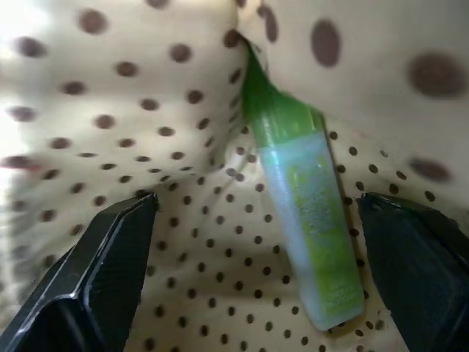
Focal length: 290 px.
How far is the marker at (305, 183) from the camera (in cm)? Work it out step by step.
Real size ≈ 2.4 cm
Edge pixels: (269, 194), (335, 174)
Size in the image = √((335 - 269)² + (194 - 174)²) = 69 px
Distance = focal length · real size / size in the image = 290 · 2.4 / 69 = 10.1 cm
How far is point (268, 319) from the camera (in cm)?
11.6
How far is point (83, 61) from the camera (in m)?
0.064
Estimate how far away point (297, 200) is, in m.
0.102
